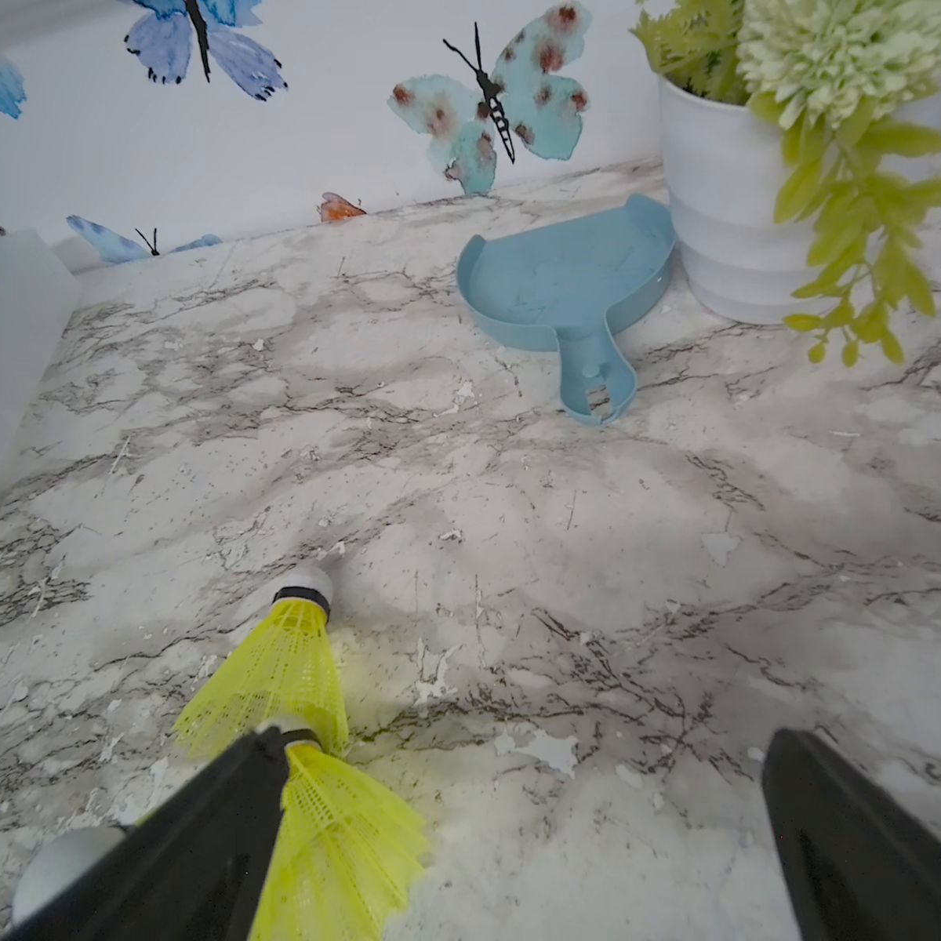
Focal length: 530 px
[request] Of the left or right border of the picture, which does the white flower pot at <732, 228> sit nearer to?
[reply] Right
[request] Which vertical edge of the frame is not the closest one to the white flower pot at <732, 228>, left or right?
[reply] Left
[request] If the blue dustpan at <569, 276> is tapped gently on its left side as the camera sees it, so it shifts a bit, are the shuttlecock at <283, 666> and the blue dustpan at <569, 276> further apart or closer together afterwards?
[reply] Further apart
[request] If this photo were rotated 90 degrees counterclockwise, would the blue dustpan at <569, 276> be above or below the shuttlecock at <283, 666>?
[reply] Above
